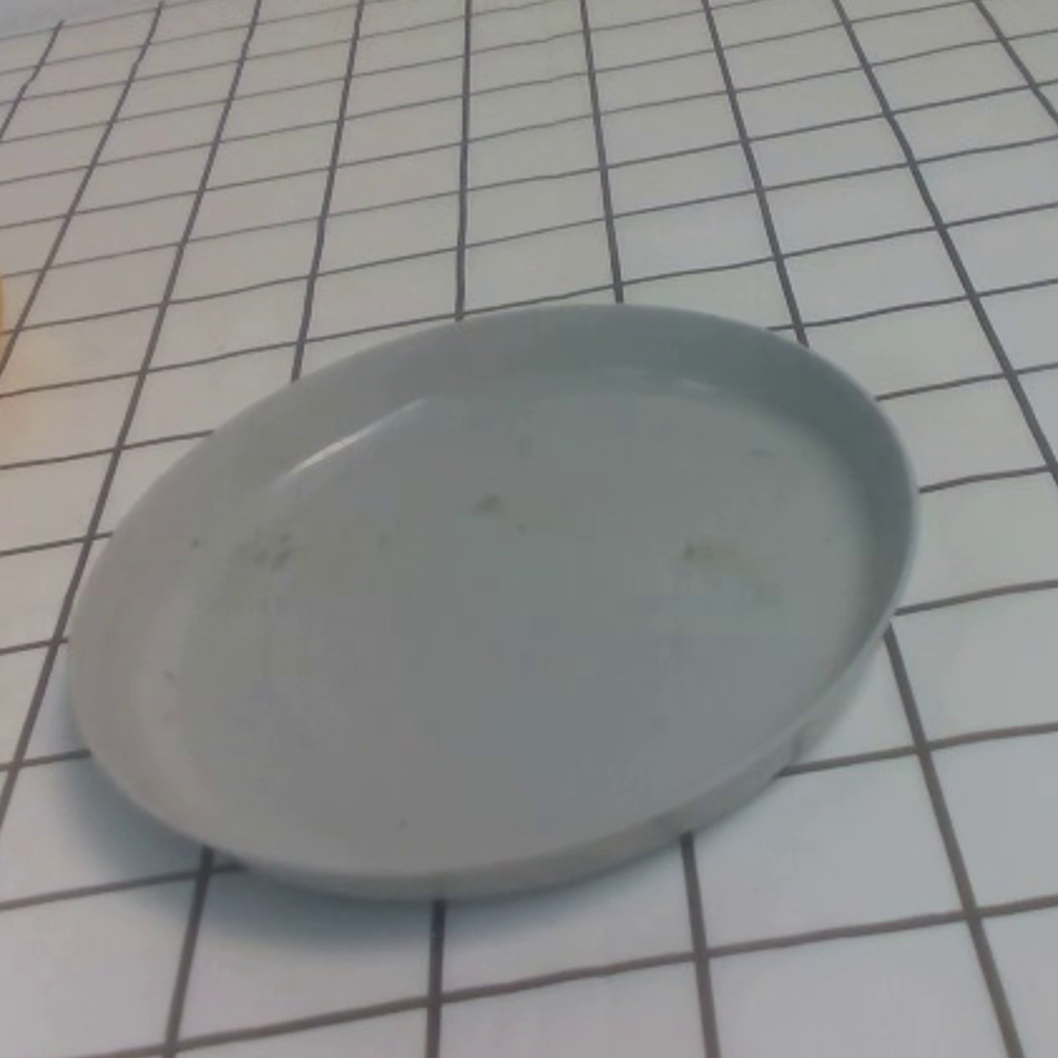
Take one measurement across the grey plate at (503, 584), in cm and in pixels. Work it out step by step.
Real span ≈ 19.4 cm
Edge pixels: (84, 744), (908, 469)
Span in the image = √((908 − 84)² + (744 − 469)²) = 869 px
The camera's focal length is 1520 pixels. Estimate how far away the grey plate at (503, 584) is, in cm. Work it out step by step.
Depth = focal length × real span / span in the image = 1520 × 19.4 / 869 = 33.9 cm
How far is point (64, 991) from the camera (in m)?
0.306
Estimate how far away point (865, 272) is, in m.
0.462
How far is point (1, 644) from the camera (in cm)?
39.9
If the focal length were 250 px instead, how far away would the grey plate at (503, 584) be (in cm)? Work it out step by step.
Depth = focal length × real span / span in the image = 250 × 19.4 / 869 = 5.6 cm
